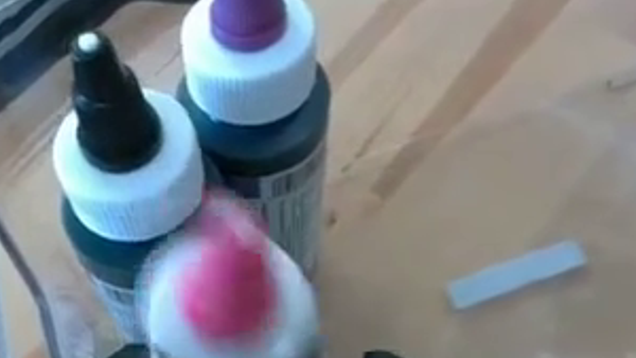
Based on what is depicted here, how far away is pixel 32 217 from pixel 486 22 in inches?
7.12

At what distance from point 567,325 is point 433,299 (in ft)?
0.12

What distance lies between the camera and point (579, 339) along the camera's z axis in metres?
0.21

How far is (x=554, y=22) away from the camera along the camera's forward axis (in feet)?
0.91

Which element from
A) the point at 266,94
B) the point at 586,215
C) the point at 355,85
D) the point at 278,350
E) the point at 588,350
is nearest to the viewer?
the point at 278,350

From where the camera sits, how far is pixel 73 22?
0.886ft

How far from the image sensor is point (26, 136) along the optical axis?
0.803ft

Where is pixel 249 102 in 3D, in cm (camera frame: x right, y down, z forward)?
(-1.3, -1.4, 12.8)

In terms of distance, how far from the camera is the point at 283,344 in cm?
10.0

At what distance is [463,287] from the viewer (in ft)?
0.71

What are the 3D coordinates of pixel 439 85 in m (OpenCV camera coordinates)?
(0.042, -0.032, 0.260)

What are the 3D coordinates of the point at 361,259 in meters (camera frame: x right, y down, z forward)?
(0.013, 0.026, 0.220)

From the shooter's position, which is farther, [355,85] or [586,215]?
[355,85]

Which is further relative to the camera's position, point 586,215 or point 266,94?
point 586,215

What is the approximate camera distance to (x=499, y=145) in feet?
0.81

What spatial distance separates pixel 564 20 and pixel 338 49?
0.273 ft

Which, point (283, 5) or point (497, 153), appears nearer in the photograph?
point (283, 5)

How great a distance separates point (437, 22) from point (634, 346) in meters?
0.14

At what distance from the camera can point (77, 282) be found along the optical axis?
8.38 inches

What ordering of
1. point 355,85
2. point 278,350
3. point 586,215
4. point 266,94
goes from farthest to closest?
point 355,85 > point 586,215 > point 266,94 > point 278,350

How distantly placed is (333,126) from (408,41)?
4.8cm

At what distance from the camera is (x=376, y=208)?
23.1cm
